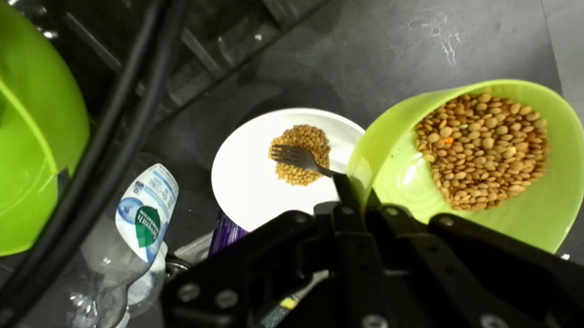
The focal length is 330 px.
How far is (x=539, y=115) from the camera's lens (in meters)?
0.17

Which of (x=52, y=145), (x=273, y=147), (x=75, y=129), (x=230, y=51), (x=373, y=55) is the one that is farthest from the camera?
(x=273, y=147)

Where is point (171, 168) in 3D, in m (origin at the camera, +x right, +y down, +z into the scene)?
(-0.158, 0.006, 0.437)

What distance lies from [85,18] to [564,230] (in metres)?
0.38

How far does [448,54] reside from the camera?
331 mm

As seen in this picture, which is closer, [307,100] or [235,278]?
[235,278]

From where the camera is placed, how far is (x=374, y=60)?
335 mm

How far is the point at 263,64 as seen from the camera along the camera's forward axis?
0.35 metres

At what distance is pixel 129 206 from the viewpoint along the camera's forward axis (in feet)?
1.16

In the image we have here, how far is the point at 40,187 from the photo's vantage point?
0.24m

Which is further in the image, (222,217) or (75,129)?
(222,217)

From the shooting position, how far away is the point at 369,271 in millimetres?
88

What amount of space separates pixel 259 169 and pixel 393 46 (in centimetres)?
19.5

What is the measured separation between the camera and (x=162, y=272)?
506 mm

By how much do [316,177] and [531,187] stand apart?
240 millimetres

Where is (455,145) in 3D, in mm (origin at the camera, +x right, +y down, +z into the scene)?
(96, -11, 196)

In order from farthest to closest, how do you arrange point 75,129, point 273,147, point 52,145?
point 273,147
point 75,129
point 52,145

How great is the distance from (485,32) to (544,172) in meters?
0.19

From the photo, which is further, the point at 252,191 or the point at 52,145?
the point at 252,191

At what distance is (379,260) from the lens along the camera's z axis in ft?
0.30

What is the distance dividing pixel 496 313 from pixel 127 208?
0.35 m

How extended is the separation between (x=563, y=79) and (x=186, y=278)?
42.1cm

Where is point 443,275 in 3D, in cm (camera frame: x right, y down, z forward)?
(3.9, 2.9, 8.6)
